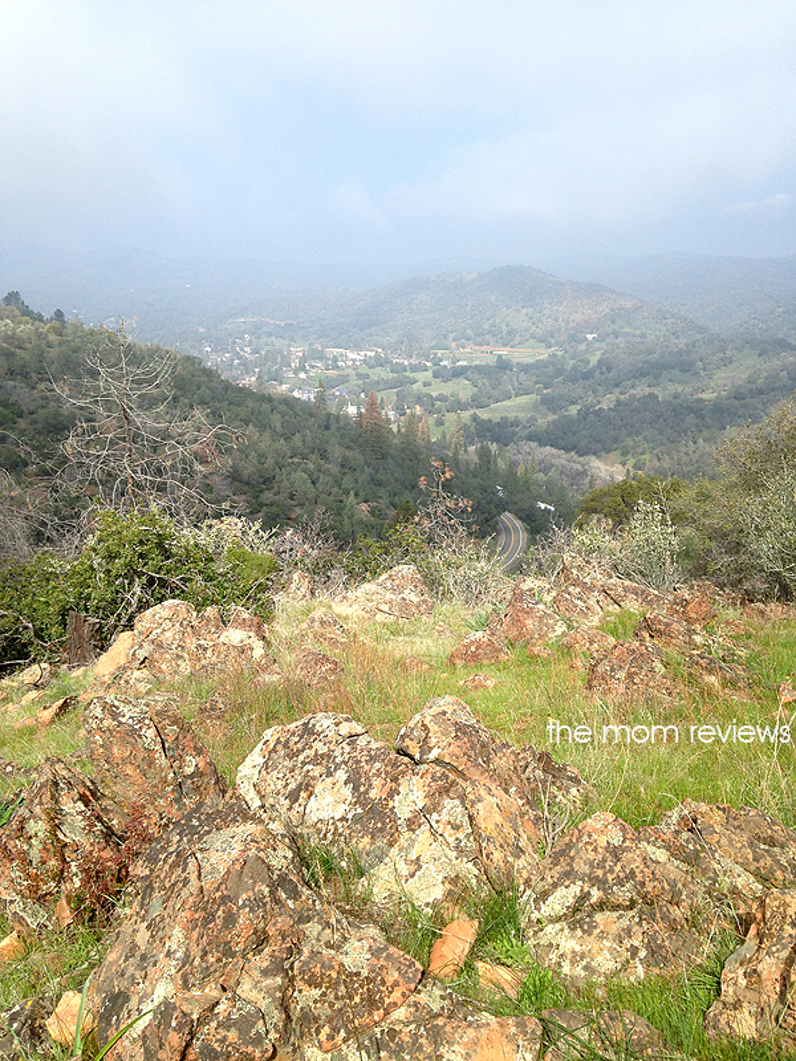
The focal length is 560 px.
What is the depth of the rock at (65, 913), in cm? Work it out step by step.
Edges: (59, 898), (72, 923)
True span ≈ 11.6 cm
Apparent span = √((72 - 59)² + (923 - 898)²) = 28 px
Depth = focal length · true span / apparent span = 560 · 11.6 / 28 = 232.0 cm
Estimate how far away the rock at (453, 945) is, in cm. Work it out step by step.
Edges: (467, 919), (439, 978)
True span ≈ 23.9 cm
Apparent span = √((467 - 439)² + (978 - 919)²) = 65 px
Depth = focal length · true span / apparent span = 560 · 23.9 / 65 = 205.9 cm
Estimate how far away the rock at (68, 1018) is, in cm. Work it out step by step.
Edges: (48, 1032), (85, 1003)
True span ≈ 15.0 cm
Apparent span = √((85 - 48)² + (1032 - 1003)²) = 47 px
Depth = focal length · true span / apparent span = 560 · 15.0 / 47 = 178.7 cm
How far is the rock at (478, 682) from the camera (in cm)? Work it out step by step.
Edges: (459, 685), (496, 681)
True span ≈ 32.8 cm
Apparent span = √((496 - 459)² + (685 - 681)²) = 37 px
Depth = focal length · true span / apparent span = 560 · 32.8 / 37 = 496.4 cm
